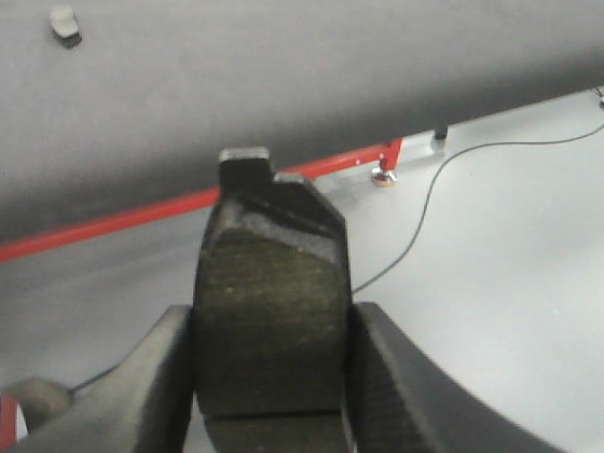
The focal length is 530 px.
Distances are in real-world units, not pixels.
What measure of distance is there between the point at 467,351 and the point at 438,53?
910 mm

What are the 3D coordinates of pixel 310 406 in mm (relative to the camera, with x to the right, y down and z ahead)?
(2, 39, 118)

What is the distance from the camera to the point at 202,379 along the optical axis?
116mm

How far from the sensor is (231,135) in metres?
0.61

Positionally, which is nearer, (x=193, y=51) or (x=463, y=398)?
(x=463, y=398)

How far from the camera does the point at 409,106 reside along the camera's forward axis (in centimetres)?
66.8

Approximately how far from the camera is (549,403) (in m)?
1.31

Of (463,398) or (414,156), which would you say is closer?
(463,398)

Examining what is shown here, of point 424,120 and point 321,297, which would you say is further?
point 424,120

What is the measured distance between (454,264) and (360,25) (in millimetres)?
1006

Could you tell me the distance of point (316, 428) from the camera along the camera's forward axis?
0.12 metres

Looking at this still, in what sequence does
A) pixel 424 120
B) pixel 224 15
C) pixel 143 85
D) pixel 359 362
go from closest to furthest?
pixel 359 362
pixel 143 85
pixel 424 120
pixel 224 15

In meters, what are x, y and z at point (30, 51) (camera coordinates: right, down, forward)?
(-0.355, -0.230, 0.677)

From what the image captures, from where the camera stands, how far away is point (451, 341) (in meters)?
1.42

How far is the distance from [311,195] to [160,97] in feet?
1.83

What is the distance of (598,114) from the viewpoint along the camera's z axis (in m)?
2.22

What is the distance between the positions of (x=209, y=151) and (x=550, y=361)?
1152mm

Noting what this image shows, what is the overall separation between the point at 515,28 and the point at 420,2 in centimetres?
14.4

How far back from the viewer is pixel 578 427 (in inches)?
50.06

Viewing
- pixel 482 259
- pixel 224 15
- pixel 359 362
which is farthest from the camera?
pixel 482 259

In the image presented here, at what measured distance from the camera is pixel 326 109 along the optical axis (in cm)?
63.7

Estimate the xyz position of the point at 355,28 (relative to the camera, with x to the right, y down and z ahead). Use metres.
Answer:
(0.075, -0.281, 0.753)

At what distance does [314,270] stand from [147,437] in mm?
47
